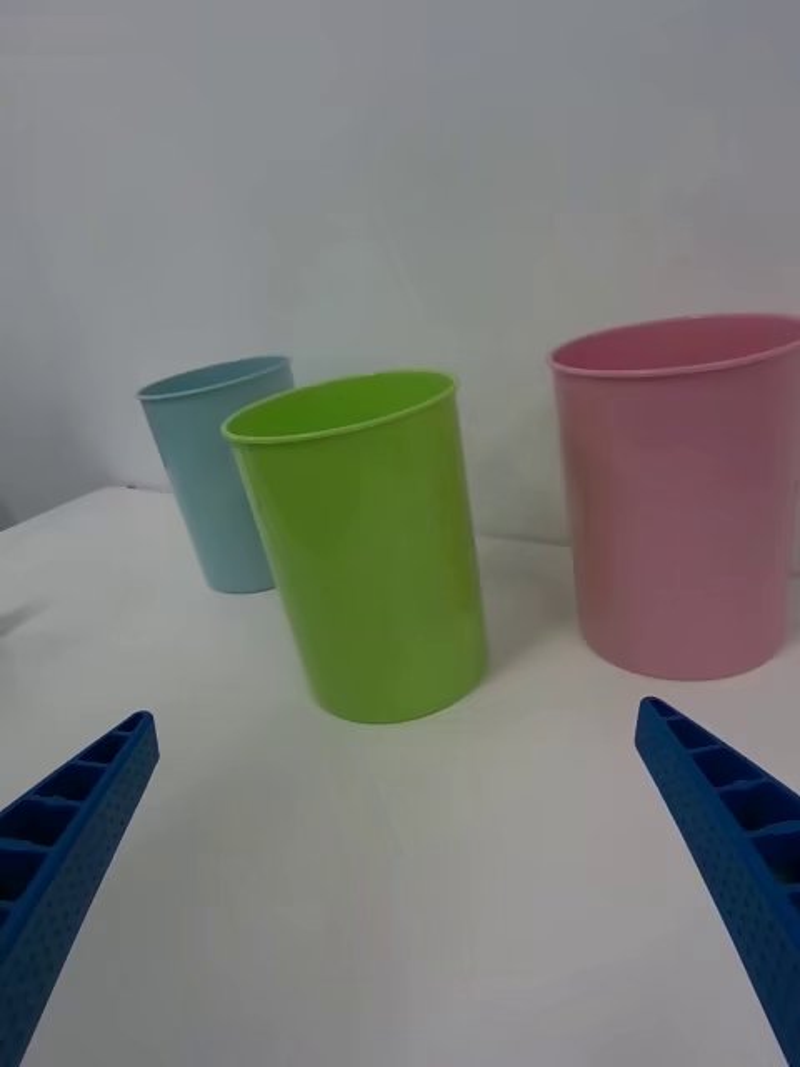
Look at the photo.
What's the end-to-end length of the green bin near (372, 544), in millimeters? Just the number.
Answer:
265
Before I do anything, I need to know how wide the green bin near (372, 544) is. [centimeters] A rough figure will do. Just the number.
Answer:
14
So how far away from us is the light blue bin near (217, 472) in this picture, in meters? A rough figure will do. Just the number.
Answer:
0.62
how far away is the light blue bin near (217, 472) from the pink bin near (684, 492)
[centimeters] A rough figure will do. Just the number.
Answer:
42
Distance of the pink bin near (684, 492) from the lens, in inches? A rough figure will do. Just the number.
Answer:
15
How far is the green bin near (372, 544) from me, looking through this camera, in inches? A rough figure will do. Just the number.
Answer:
16
